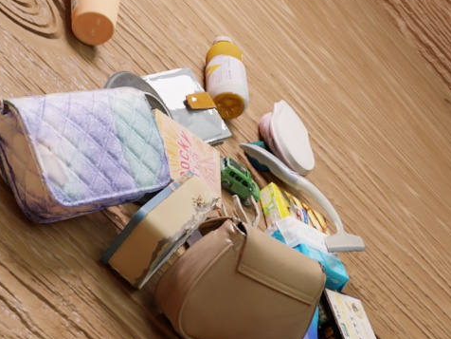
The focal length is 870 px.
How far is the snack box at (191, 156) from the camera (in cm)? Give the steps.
Opposite edges: (153, 110), (217, 204)
Physical size across the view ≈ 14.6 cm
Size in pixels = √((217 - 153)² + (204 - 110)²) = 114 px
Depth = focal length · physical size / size in pixels = 870 · 14.6 / 114 = 111.4 cm
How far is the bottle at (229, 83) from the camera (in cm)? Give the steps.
Opposite edges: (220, 36), (231, 119)
Physical size across the view ≈ 14.0 cm
Size in pixels = √((231 - 220)² + (119 - 36)²) = 84 px
Depth = focal length · physical size / size in pixels = 870 · 14.0 / 84 = 145.0 cm
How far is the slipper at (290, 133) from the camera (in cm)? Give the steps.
Opposite edges: (266, 113), (312, 170)
Physical size across the view ≈ 12.6 cm
Size in pixels = √((312 - 266)² + (170 - 113)²) = 73 px
Depth = focal length · physical size / size in pixels = 870 · 12.6 / 73 = 150.2 cm
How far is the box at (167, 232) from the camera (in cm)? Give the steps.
Opposite edges: (204, 181), (116, 272)
Physical size across the view ≈ 14.4 cm
Size in pixels = √((204 - 116)² + (272 - 181)²) = 127 px
Depth = focal length · physical size / size in pixels = 870 · 14.4 / 127 = 98.6 cm
